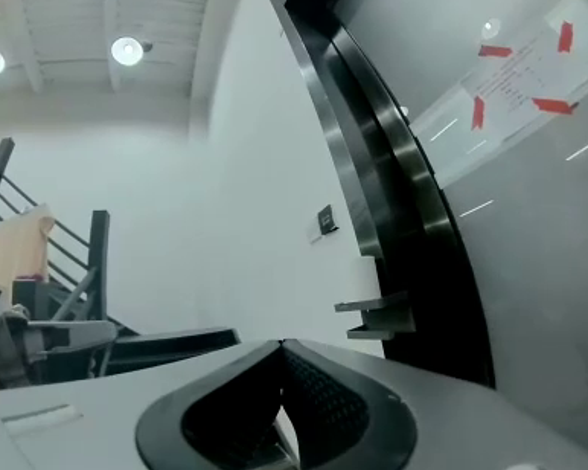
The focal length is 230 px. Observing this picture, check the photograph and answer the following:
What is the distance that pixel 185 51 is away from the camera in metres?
3.530

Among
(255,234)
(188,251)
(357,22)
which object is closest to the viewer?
(357,22)

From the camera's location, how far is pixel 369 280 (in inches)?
20.96

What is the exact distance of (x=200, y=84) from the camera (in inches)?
155.59

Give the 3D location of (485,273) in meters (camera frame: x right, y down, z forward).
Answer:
(0.503, 0.105, 0.510)

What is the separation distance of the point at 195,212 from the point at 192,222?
175 millimetres

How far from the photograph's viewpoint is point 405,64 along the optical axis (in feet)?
2.126

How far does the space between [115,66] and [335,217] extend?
555.0 cm

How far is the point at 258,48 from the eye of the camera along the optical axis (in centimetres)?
149.6

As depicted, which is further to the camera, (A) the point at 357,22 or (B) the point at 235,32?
(B) the point at 235,32

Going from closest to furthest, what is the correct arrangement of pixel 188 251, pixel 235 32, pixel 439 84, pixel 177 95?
pixel 439 84 < pixel 235 32 < pixel 188 251 < pixel 177 95

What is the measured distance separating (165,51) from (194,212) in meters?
3.394

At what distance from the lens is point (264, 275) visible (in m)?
1.389

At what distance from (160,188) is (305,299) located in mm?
3606

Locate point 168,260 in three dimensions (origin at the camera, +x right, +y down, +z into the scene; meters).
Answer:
(-1.915, 0.396, 3.223)

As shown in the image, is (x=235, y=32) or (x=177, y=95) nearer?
(x=235, y=32)

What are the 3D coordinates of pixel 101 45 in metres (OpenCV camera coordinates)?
(-3.786, -3.773, 2.844)

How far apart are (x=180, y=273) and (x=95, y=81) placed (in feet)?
15.990

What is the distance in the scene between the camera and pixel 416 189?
67.4 cm

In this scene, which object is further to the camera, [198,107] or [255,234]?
[198,107]

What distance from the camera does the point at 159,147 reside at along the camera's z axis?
3747 mm

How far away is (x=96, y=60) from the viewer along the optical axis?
10.129 ft

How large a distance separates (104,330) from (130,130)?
500.4 cm
